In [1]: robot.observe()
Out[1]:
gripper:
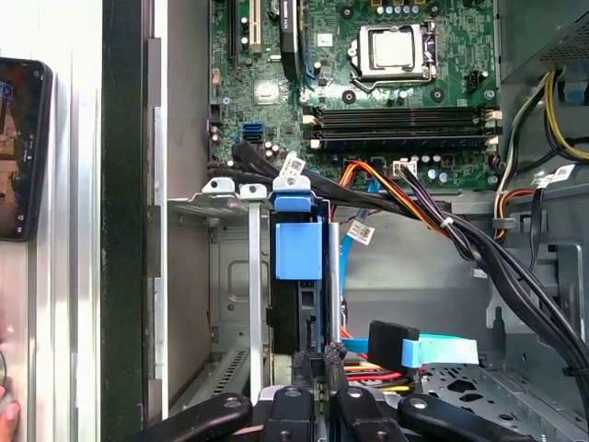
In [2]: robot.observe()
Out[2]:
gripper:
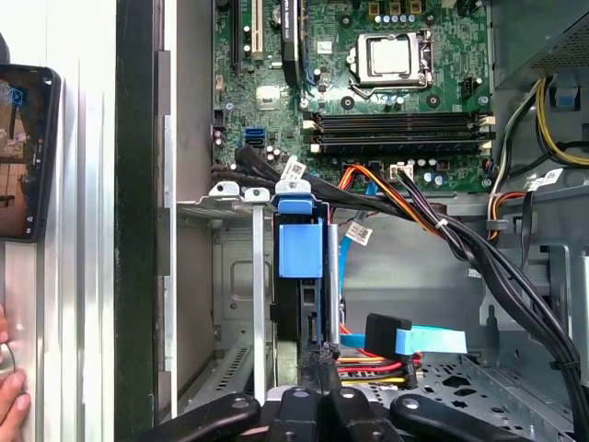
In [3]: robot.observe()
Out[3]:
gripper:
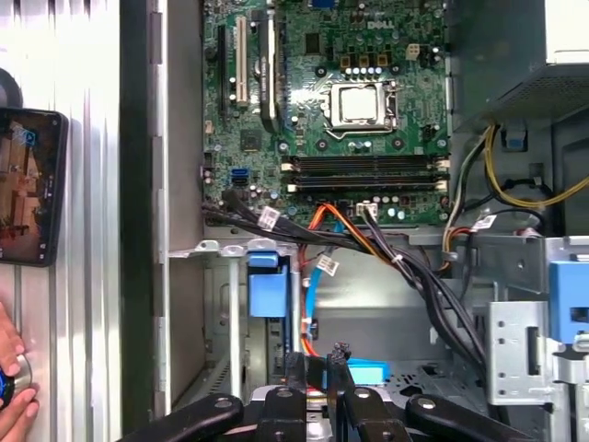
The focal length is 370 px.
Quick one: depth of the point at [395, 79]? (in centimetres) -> Seen from the camera, the point at [395, 79] lies at a depth of 36.2 cm.
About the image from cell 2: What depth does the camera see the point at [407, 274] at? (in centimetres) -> Along the camera's viewing axis, the point at [407, 274] is 33.1 cm out.
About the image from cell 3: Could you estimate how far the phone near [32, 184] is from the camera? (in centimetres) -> The camera sees the phone near [32, 184] at a depth of 38.2 cm.
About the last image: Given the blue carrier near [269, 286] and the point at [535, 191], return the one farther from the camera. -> Comparing how far the blue carrier near [269, 286] and the point at [535, 191] are from the camera, the farther is the point at [535, 191].
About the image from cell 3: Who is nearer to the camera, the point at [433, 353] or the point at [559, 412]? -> Comparing the point at [433, 353] and the point at [559, 412], the smaller distance from the camera belongs to the point at [559, 412].
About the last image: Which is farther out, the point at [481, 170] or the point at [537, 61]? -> Of the two, the point at [481, 170] and the point at [537, 61], the farther is the point at [481, 170].
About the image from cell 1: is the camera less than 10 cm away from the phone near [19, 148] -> no
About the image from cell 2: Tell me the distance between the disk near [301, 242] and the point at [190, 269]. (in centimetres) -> Measured point to point, the disk near [301, 242] and the point at [190, 269] are 11.9 cm apart.
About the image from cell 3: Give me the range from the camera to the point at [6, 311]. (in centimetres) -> The point at [6, 311] appears at a camera distance of 39.1 cm.
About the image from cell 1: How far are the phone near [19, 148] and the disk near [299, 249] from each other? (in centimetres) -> The actual distance between the phone near [19, 148] and the disk near [299, 249] is close to 30.9 cm.
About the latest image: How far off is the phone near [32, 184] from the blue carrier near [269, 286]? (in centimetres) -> The actual distance between the blue carrier near [269, 286] and the phone near [32, 184] is close to 31.7 cm.
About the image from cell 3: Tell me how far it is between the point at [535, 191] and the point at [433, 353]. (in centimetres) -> The distance of the point at [535, 191] from the point at [433, 353] is about 19.4 cm.
